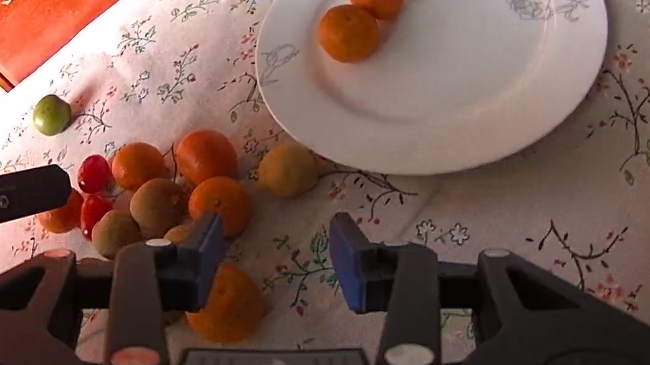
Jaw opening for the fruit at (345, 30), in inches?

roughly 1.3 inches

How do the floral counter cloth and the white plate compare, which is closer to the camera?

the floral counter cloth

